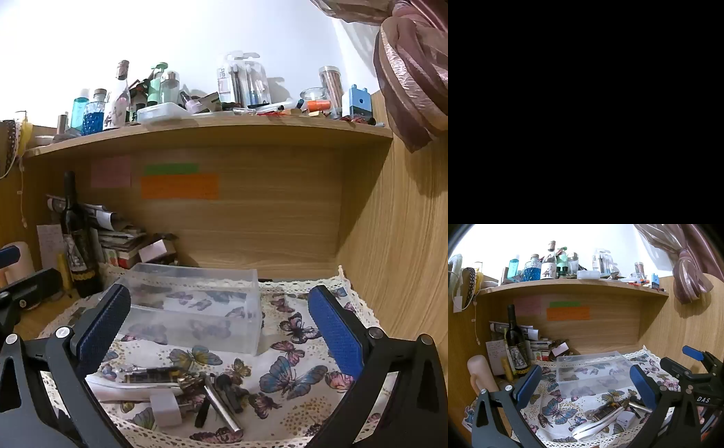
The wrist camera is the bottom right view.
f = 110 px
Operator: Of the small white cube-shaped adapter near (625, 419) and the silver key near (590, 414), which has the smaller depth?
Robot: The small white cube-shaped adapter sits closer.
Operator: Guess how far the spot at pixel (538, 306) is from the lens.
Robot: 45.2 centimeters or so.
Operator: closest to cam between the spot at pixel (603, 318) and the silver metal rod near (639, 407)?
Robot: That's the silver metal rod near (639, 407).
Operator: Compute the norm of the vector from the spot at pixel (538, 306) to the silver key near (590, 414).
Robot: Looks like 47.7 centimeters.
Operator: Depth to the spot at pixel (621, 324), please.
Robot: 56.8 centimeters or so.
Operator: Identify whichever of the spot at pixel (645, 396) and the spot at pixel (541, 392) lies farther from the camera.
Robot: Probably the spot at pixel (541, 392).
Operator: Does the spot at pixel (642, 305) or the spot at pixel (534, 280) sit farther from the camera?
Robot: I think the spot at pixel (642, 305).
